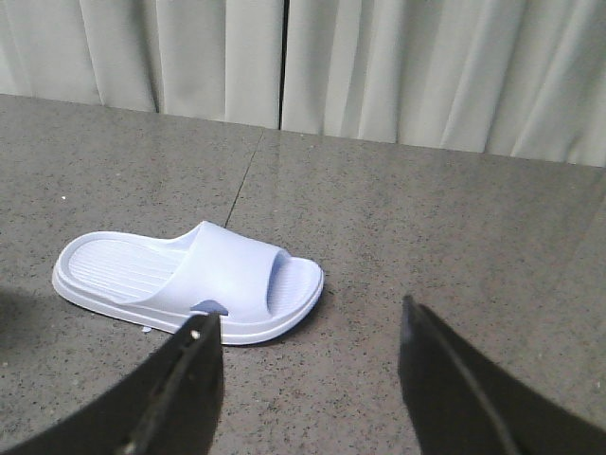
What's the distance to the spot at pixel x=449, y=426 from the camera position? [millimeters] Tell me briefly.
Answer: It's about 83 millimetres away.
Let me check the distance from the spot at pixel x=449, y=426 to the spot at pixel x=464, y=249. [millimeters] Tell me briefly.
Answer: 476 millimetres
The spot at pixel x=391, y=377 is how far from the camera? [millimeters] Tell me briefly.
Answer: About 381 millimetres.
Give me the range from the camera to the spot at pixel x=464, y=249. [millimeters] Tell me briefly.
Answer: About 532 millimetres.
